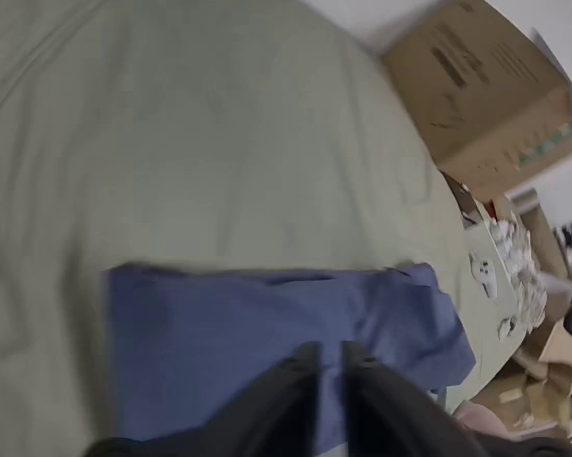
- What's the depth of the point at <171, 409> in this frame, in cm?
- 16.7 centimetres.
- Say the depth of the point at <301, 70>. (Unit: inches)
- 20.6 inches.
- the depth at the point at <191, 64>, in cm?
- 34.4 centimetres.
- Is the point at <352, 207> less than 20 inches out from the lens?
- Yes.
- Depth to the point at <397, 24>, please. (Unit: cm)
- 91.6 centimetres.
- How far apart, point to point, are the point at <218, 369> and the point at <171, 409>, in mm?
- 47 millimetres.
